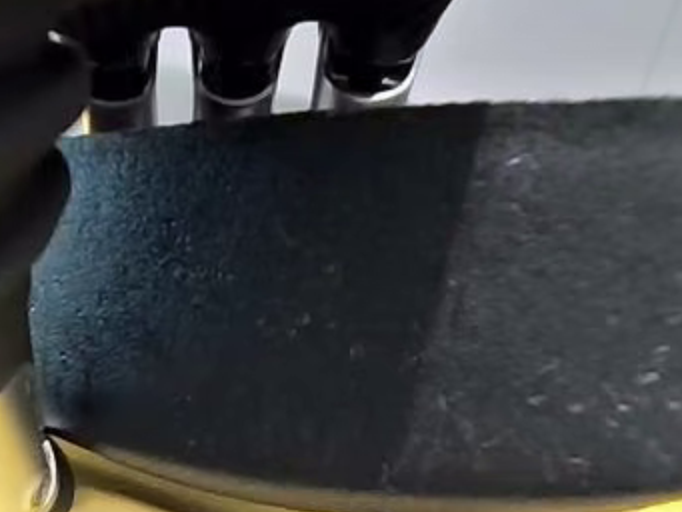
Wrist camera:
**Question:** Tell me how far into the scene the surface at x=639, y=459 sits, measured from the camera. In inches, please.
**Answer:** 3.2 inches

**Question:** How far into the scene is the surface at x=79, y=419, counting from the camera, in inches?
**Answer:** 3.6 inches

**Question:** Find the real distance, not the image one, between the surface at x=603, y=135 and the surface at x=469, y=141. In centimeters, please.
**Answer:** 1.4 centimeters

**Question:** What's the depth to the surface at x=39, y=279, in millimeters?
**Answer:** 101 millimeters

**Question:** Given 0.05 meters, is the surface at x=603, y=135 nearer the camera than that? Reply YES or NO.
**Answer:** NO

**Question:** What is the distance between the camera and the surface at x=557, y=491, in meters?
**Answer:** 0.081 meters

